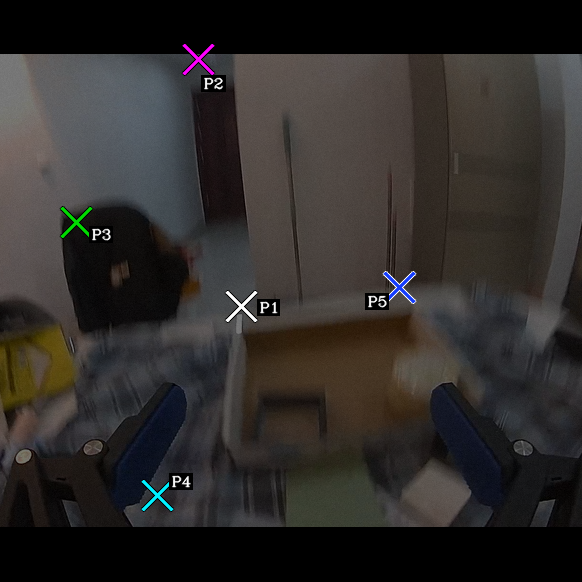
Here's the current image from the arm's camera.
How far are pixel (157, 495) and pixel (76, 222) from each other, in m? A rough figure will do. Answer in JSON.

{"answer_m": 1.3}

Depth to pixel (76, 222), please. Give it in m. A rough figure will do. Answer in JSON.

{"answer_m": 1.1}

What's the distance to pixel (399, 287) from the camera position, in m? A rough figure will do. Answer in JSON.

{"answer_m": 1.8}

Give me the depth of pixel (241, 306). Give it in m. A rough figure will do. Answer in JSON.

{"answer_m": 2.1}

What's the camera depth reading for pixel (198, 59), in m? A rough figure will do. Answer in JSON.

{"answer_m": 2.8}

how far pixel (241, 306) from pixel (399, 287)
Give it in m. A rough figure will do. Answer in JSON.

{"answer_m": 1.1}

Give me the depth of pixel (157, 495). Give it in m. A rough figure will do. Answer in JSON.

{"answer_m": 0.2}

